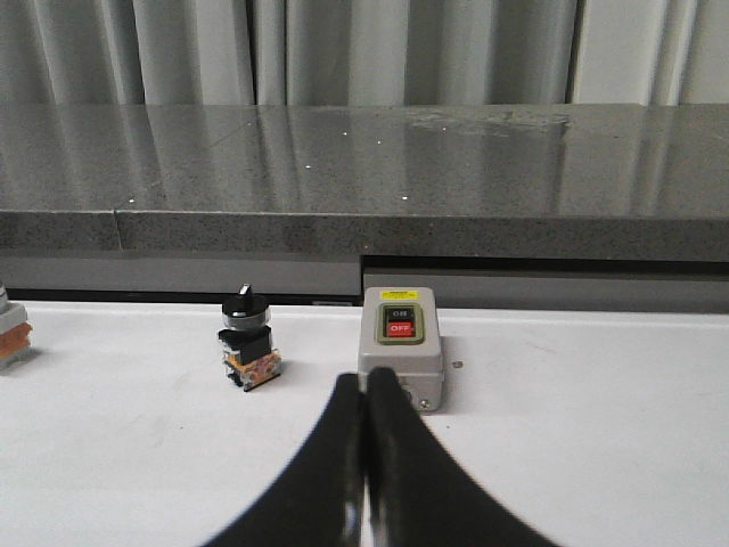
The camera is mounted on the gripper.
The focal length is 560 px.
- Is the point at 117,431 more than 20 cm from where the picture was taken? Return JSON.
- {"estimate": true}
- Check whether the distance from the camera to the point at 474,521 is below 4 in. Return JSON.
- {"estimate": true}
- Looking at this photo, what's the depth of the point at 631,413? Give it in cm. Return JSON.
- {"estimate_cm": 39.5}
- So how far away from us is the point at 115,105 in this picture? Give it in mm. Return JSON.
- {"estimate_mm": 1085}
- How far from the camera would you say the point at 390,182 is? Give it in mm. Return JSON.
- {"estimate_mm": 588}
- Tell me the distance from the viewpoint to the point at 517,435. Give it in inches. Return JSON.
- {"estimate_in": 14.8}
